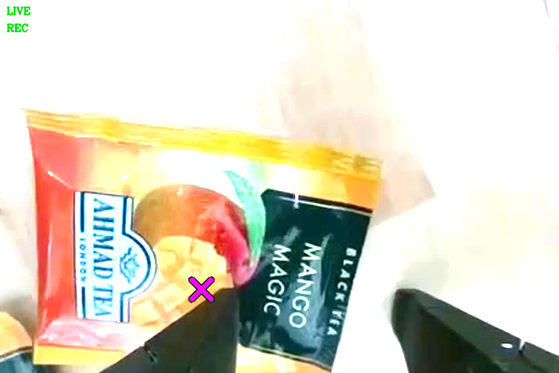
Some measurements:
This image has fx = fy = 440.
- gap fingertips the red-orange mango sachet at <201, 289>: 1.3 inches
